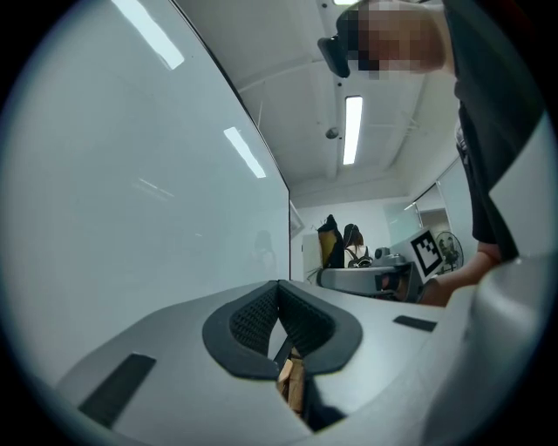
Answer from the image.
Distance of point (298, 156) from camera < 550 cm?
yes
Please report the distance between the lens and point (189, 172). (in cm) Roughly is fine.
18
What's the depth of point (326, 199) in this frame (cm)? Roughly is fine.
340
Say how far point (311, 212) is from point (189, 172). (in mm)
3403
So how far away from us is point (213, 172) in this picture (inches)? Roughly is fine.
9
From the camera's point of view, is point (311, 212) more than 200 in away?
no
